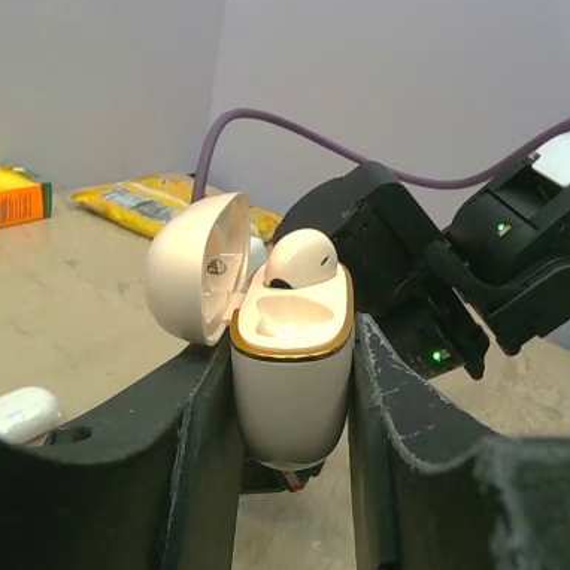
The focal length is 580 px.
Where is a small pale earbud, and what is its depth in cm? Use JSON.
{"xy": [302, 260], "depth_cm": 12.4}
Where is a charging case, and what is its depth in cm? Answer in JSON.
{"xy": [293, 334], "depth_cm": 10.4}
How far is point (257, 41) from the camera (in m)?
0.916
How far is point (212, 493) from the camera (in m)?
0.090
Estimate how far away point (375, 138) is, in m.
0.843
